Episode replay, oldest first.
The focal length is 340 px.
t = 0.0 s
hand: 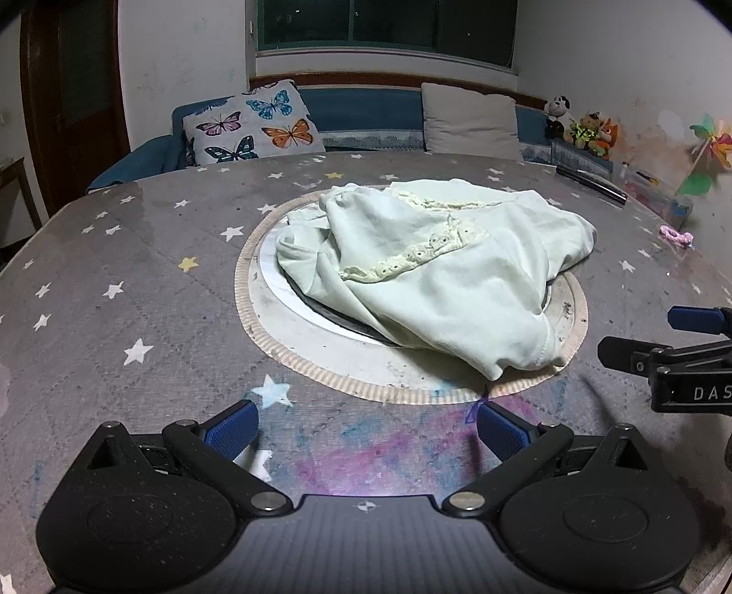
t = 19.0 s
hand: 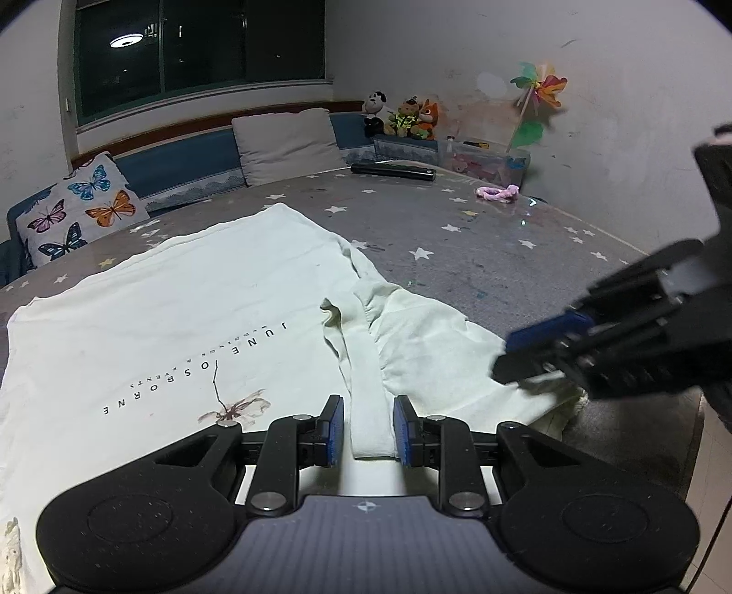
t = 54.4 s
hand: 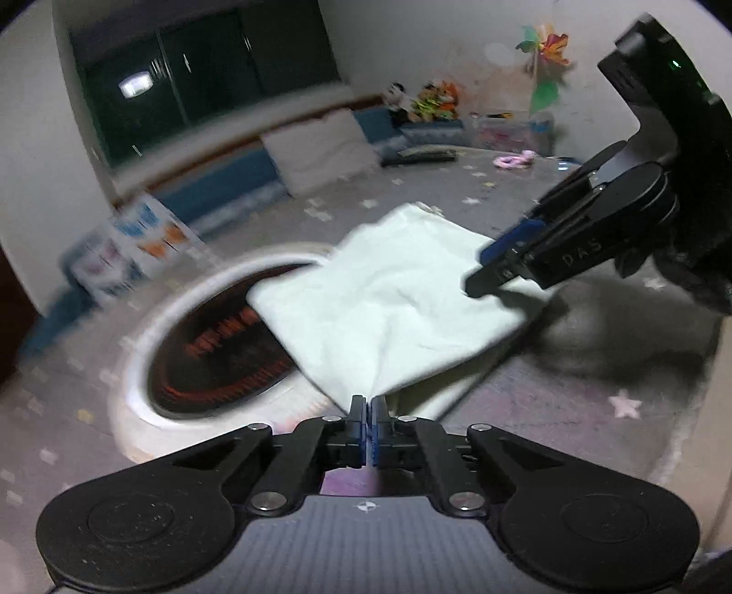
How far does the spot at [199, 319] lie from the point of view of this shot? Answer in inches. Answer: 13.9
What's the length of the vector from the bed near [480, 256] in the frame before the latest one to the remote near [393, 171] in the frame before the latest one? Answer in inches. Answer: 13.4
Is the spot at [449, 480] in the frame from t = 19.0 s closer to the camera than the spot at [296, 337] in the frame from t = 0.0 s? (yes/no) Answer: yes
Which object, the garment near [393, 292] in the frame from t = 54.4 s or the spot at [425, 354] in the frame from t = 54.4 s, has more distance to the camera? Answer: garment near [393, 292] in the frame from t = 54.4 s
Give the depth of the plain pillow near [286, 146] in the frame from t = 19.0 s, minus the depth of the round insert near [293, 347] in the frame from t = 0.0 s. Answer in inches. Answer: 55.9
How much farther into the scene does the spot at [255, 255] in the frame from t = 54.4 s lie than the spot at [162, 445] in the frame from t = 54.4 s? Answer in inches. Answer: 9.2
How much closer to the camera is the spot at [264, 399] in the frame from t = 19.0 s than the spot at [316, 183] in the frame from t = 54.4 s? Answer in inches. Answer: 61.7
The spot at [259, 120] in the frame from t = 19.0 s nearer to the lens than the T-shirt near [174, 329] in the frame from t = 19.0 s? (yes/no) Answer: no
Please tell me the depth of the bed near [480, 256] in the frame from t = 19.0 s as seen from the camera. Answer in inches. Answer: 13.2
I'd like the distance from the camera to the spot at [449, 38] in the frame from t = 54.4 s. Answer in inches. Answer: 55.5
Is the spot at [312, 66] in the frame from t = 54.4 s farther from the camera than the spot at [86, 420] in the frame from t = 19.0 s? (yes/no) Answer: yes
